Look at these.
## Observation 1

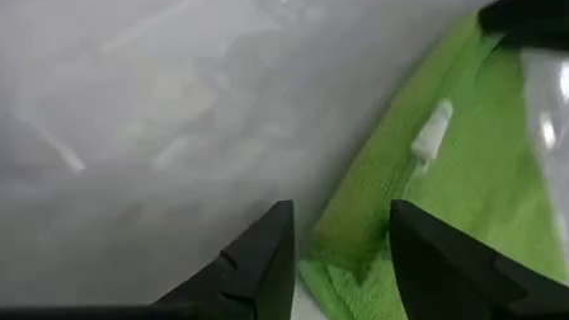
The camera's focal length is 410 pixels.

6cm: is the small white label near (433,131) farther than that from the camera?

yes

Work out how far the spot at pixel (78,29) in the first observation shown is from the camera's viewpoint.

Measured from the camera, the spot at pixel (78,29) in the first observation shown is 6.9cm away.

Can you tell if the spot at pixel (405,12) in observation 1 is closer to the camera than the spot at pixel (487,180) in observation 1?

yes

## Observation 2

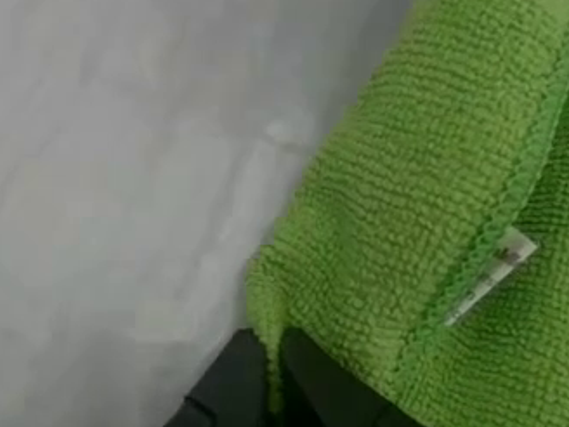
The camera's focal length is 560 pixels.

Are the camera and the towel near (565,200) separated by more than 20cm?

no

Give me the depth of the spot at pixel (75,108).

Along the camera's viewing axis, the spot at pixel (75,108) is 11.3cm out.

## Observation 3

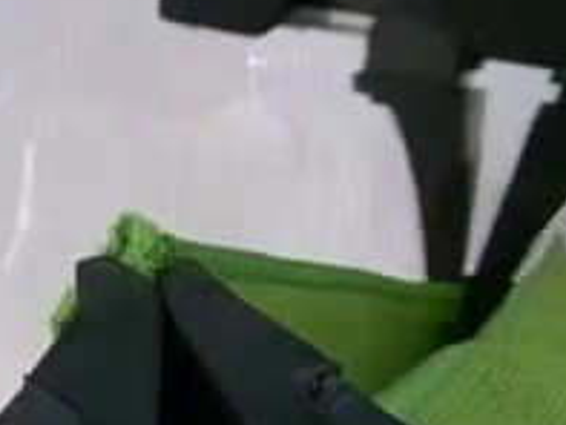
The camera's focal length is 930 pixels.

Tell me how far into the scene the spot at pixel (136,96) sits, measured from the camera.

Relative to the camera, the spot at pixel (136,96) sits at a depth of 51.1cm.

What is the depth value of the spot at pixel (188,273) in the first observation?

From where the picture was taken, the spot at pixel (188,273) in the first observation is about 9.1cm away.

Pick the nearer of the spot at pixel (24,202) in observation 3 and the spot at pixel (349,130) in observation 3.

Of the spot at pixel (349,130) in observation 3 and the spot at pixel (24,202) in observation 3, the one nearer the lens is the spot at pixel (349,130) in observation 3.

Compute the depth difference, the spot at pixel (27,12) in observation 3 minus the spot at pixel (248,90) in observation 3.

The extra depth of the spot at pixel (27,12) in observation 3 over the spot at pixel (248,90) in observation 3 is 8.0cm.

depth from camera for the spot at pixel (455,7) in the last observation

The estimated depth of the spot at pixel (455,7) in the last observation from the camera is 21.6cm.

